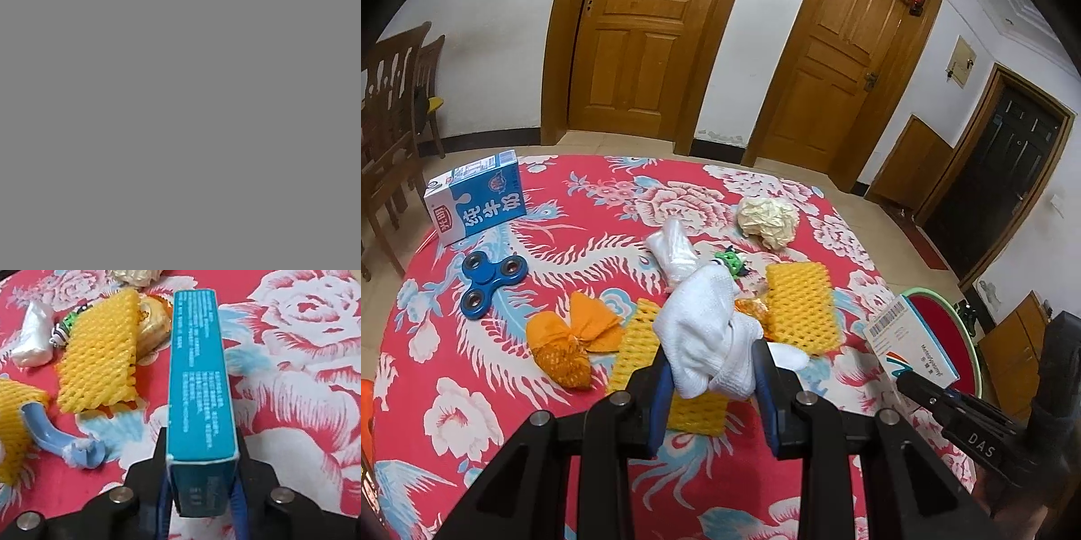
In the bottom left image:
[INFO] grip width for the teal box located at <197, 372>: 19 mm
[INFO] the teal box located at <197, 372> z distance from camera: 104 mm
